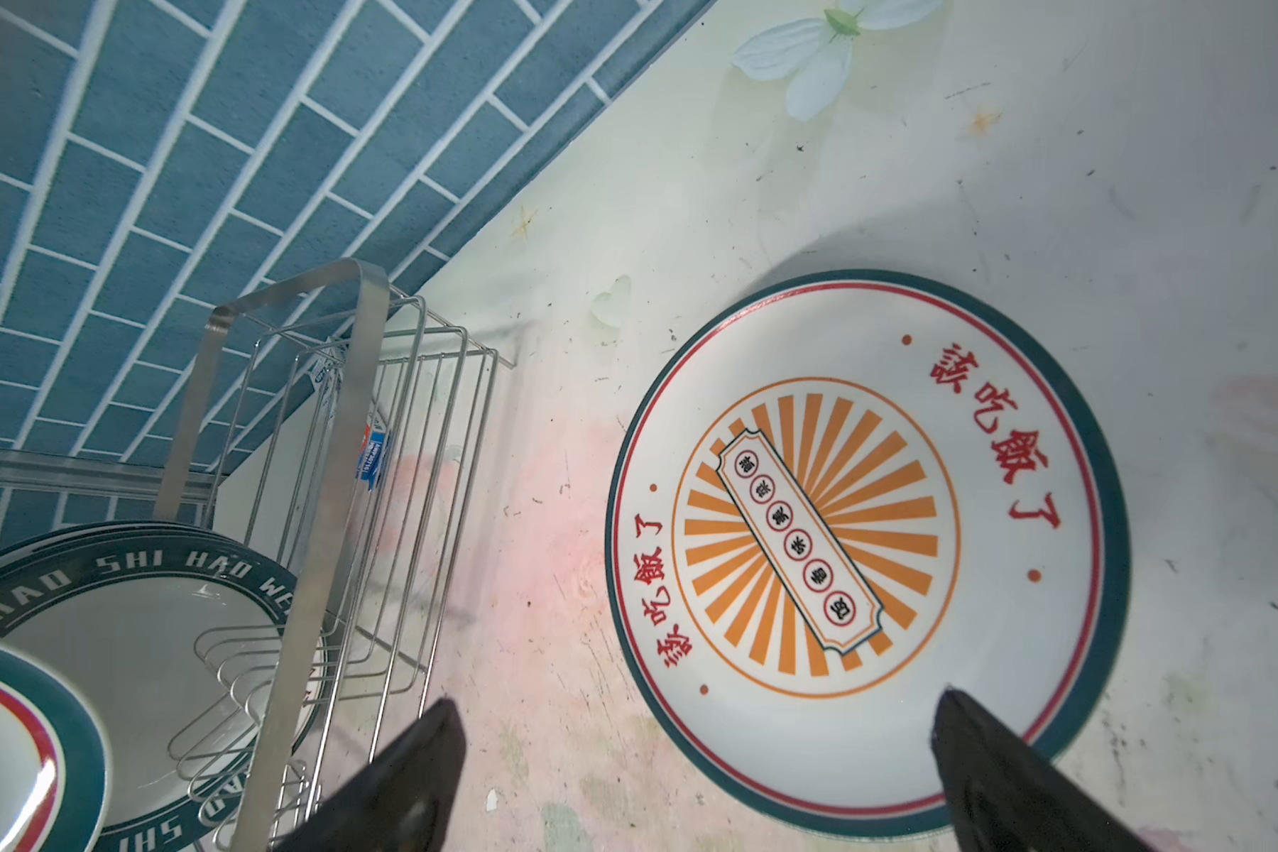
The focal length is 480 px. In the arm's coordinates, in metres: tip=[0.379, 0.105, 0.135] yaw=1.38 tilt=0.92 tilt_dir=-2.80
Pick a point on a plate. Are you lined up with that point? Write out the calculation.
Plate: at (868, 512)
Spot straight below the gripper: (836, 667)
Offset right in the image ≈ 0.017 m
Offset up in the image ≈ 0.049 m
Image right, in the arm's axes = (cos(yaw), sin(yaw)) = (cos(1.38), sin(1.38)) = (0.190, 0.982)
Image up, in the arm's axes = (-sin(yaw), cos(yaw)) = (-0.982, 0.190)
Move = offset right × image right + offset up × image up = 0.017 × (0.190, 0.982) + 0.049 × (-0.982, 0.190) = (-0.045, 0.026) m
New position = tip + move = (0.379, 0.105) + (-0.045, 0.026) = (0.334, 0.131) m
Length of the move = √((-0.045)² + 0.026²) = 0.052 m
Lined up (within 0.02 m)? 0.052 ≥ 0.02, so no
